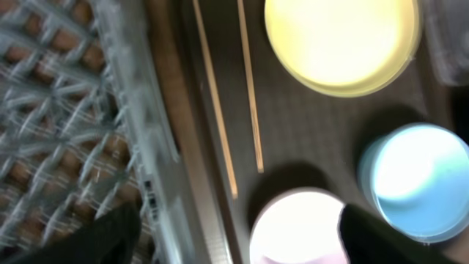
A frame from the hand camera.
Sliding the light-blue bowl at x=414, y=162 straight sideways out of the frame, which way is the longer trip, right or left?
[A] left
[B] right
=> A
Does a leftward nudge carry the round yellow plate at x=344, y=41 toward the centre or away from the centre of the image?
[A] toward the centre
[B] away from the centre
=> A
